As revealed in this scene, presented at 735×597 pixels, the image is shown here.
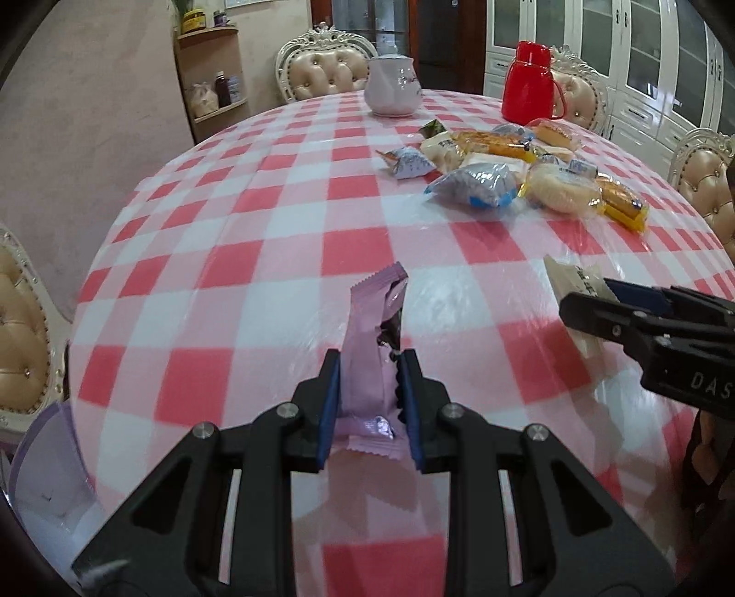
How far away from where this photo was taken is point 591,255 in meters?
0.21

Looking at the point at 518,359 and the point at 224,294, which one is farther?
the point at 224,294

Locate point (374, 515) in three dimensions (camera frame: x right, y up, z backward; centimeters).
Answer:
(0.2, -10.5, -9.9)

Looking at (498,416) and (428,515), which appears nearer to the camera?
(428,515)

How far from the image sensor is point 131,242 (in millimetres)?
268

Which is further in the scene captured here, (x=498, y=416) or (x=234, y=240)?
(x=234, y=240)

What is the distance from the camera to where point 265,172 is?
0.35 meters

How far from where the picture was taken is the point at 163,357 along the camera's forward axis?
158 mm

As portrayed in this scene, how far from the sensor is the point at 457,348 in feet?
0.52

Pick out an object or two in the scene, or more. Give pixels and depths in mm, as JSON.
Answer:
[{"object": "purple snack packet", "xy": [370, 368], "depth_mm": 105}, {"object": "checked table", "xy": [257, 294], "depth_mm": 196}, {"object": "white teapot", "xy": [393, 85], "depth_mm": 459}, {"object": "corner shelf", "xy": [214, 78], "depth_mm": 766}, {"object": "white packet", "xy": [574, 285], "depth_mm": 122}, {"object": "red thermos jug", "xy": [531, 85], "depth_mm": 455}]

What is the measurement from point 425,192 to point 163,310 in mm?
275

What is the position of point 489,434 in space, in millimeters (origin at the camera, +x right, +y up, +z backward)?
(32, -40, -64)

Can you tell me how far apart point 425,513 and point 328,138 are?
508 mm

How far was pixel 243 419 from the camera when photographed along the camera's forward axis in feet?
0.44

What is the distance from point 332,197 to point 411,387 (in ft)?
0.79

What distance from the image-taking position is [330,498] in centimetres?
10.5

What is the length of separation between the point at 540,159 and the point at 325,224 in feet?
1.03

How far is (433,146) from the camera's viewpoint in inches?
12.08
